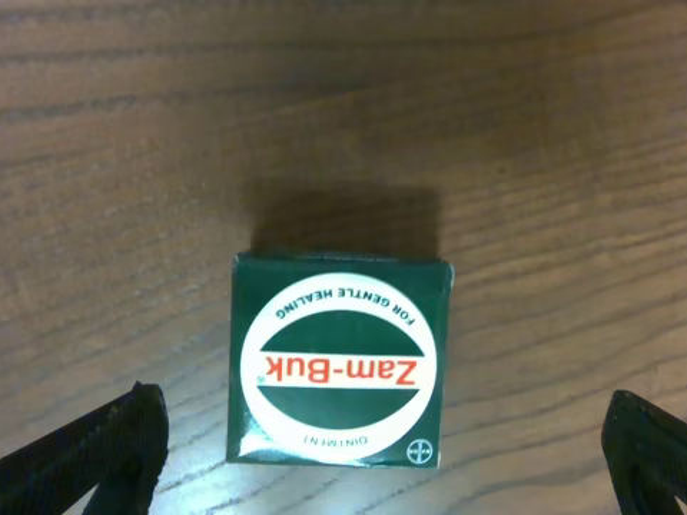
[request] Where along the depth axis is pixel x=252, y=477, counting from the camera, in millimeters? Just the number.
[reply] 165
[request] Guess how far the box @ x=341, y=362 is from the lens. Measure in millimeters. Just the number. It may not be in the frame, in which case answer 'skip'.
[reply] 131
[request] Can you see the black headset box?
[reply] no
